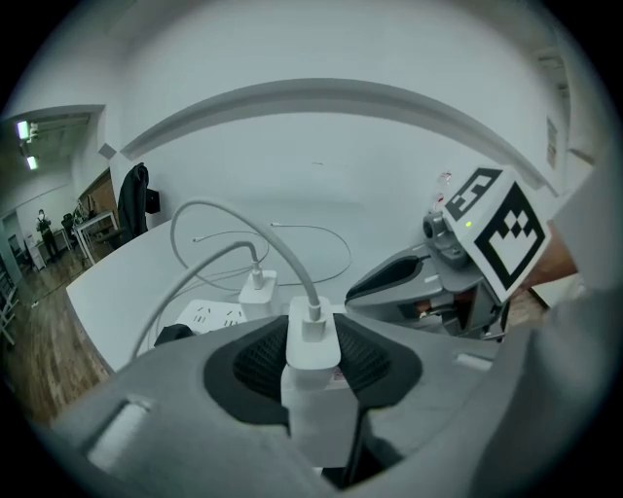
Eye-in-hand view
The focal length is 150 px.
<question>Less than 70 centimeters between the lens and point (189, 179)? Yes or no?</question>
<answer>no</answer>
<question>Less than 200 centimeters between the lens and point (318, 198)? Yes or no?</question>
<answer>yes</answer>
<question>Less than 4 centimeters between the lens and the white charger at (312, 356)? Yes or no?</question>
<answer>no</answer>
<question>Less than 57 centimeters between the lens and point (319, 280)? Yes or no?</question>
<answer>yes</answer>
<question>Less than 60 centimeters between the lens and point (234, 138)? Yes or no?</question>
<answer>no</answer>
<question>Less than 200 centimeters between the lens and point (378, 158)? Yes or no?</question>
<answer>yes</answer>
